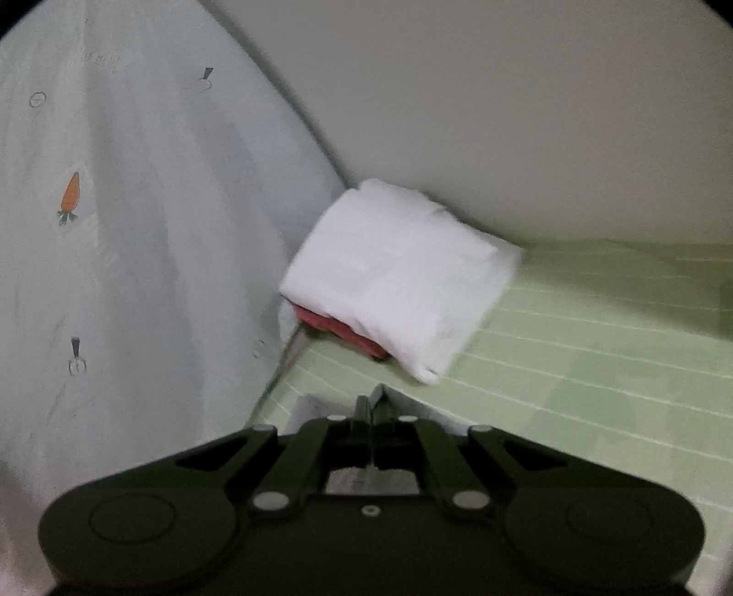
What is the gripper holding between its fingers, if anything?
The gripper does not appear to be holding anything.
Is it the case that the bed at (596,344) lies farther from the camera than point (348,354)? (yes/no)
no
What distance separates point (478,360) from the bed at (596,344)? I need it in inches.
approx. 5 inches
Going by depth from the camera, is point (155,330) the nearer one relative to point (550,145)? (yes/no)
no
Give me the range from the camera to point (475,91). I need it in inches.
approx. 13 inches
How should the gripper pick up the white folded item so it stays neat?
Grip all the layers together and lift gently.
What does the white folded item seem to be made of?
It seems to be made of soft fabric.
